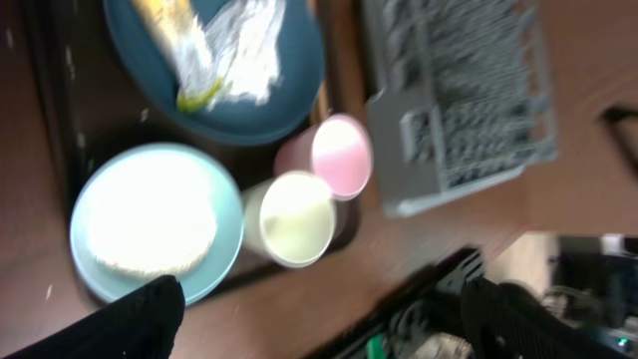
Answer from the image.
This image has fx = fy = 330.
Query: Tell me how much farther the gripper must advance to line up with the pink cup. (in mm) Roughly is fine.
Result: 220 mm
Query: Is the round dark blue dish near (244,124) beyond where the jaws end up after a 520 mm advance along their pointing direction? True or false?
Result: false
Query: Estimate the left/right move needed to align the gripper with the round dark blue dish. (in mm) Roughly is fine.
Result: left by 76 mm
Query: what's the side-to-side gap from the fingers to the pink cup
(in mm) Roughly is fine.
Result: right by 8 mm
